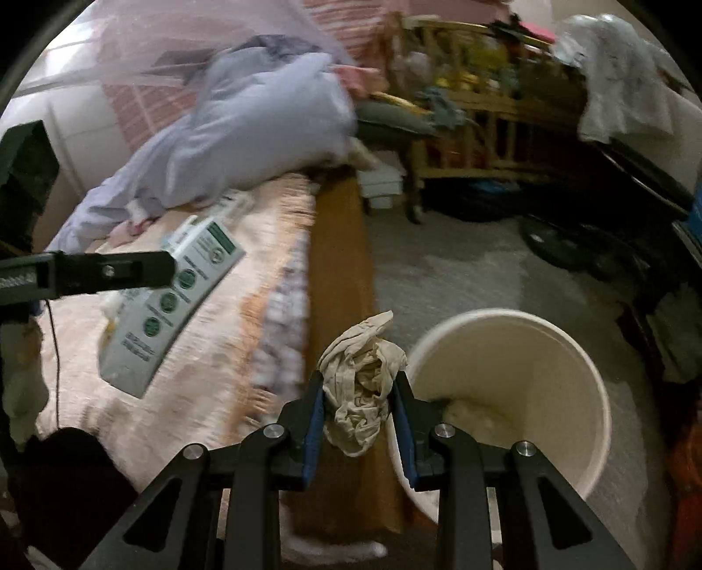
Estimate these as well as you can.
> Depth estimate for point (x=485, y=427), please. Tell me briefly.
The distance between the lens and point (x=485, y=427) is 39.9cm.
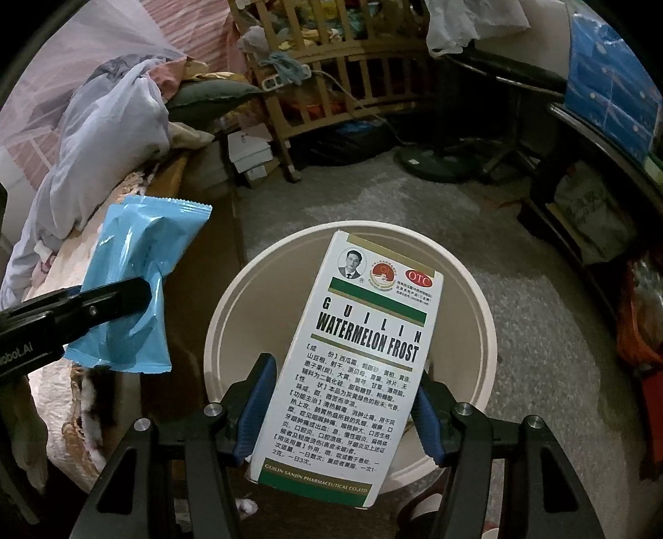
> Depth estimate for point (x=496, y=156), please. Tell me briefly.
The distance between the lens and point (x=496, y=156) is 75.1cm.
